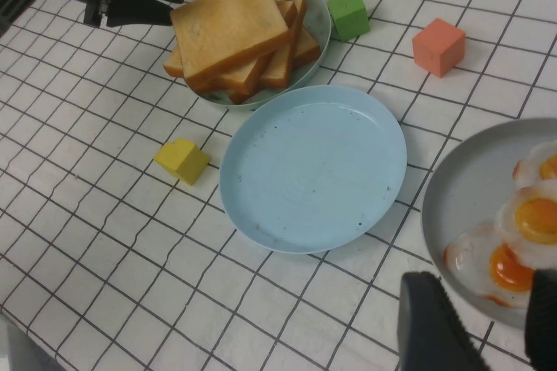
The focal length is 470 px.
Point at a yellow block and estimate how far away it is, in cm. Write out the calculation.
Pixel: (180, 157)
Edge pixels: (164, 144), (200, 173)
Span in the image = sqrt((200 - 164)^2 + (173 - 144)^2) = 46 px
Real span ≈ 4.8 cm
Depth = focal length * real span / span in the image = 470 * 4.8 / 46 = 49.0 cm
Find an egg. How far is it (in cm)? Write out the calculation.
Pixel: (483, 266)
Edge pixels: (469, 290), (512, 253)
Span in the image = sqrt((512 - 469)^2 + (290 - 253)^2) = 57 px
Real span ≈ 4.4 cm
Depth = focal length * real span / span in the image = 470 * 4.4 / 57 = 36.3 cm
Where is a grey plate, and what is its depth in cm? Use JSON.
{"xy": [472, 187], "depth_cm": 41.0}
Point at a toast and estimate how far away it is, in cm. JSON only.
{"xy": [229, 30], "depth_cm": 50.4}
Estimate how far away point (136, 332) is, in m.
0.447
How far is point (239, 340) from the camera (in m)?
0.412
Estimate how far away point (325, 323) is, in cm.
39.6
